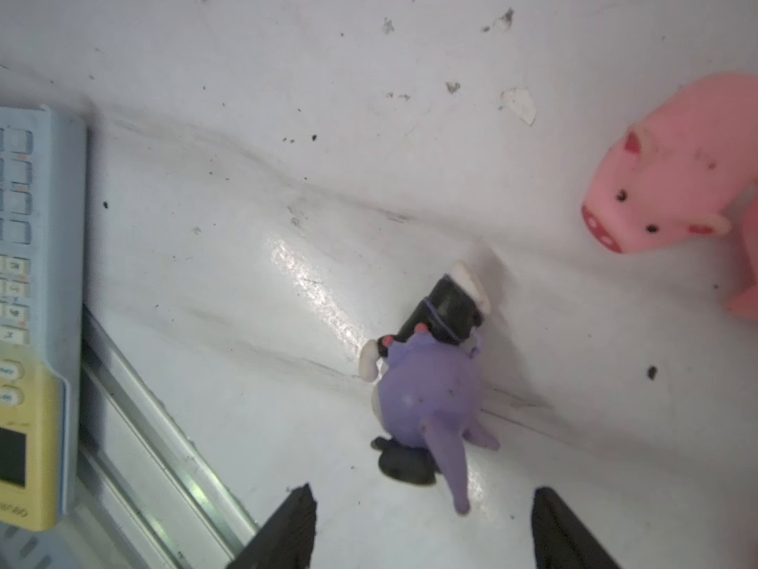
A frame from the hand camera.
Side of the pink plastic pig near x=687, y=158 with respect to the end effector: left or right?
Right

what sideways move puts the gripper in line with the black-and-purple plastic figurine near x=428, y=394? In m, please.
Right by 0.003 m

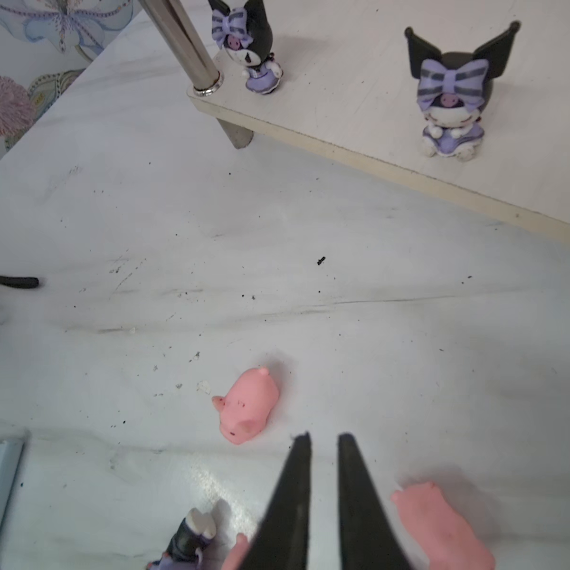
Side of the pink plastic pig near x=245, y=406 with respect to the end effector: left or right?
Left

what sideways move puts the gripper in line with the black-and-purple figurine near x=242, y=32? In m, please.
Left by 0.050 m

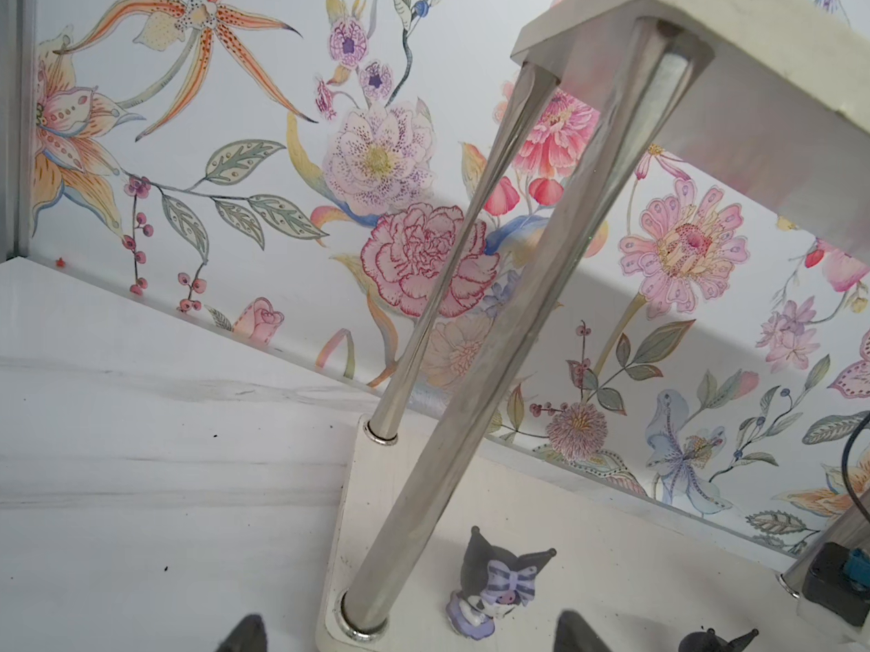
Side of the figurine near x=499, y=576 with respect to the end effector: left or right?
Right

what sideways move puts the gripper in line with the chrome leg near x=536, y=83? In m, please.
Right by 0.074 m

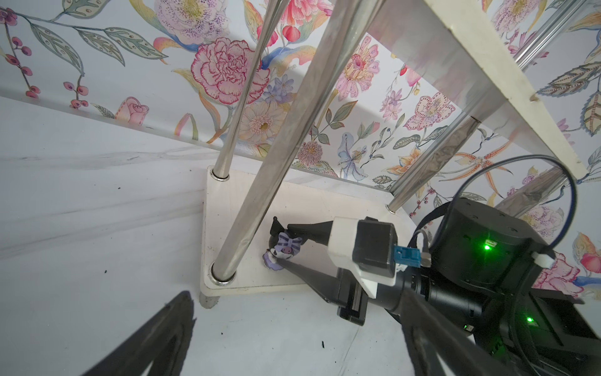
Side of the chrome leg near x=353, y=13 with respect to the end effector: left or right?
Right

